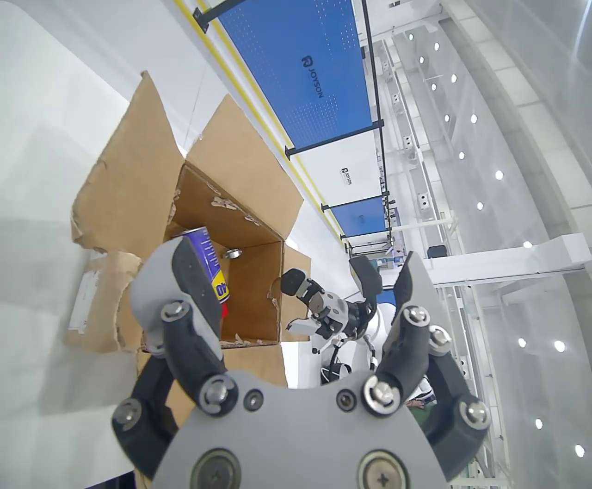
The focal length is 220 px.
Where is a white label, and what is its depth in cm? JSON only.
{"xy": [79, 320], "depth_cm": 26.1}
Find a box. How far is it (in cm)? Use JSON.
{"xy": [142, 192], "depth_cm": 19.2}
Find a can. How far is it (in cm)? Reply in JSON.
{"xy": [198, 236], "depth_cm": 42.1}
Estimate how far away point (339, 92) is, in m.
2.05
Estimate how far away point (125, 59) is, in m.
1.01
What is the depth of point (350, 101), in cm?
213.0
